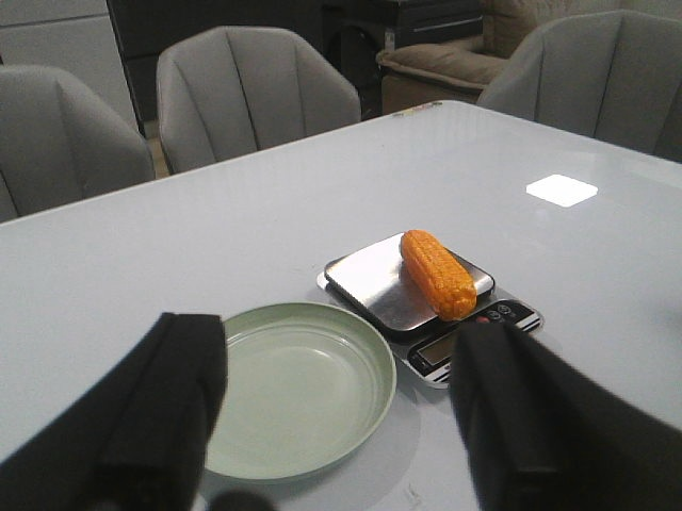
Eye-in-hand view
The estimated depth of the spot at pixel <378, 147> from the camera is 963 mm.
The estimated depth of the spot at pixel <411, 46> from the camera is 1965 mm.
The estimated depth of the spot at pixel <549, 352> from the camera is 94 mm.
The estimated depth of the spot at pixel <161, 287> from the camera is 618 mm.
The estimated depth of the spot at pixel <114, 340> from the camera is 544 mm.
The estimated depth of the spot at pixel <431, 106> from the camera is 1151 mm.
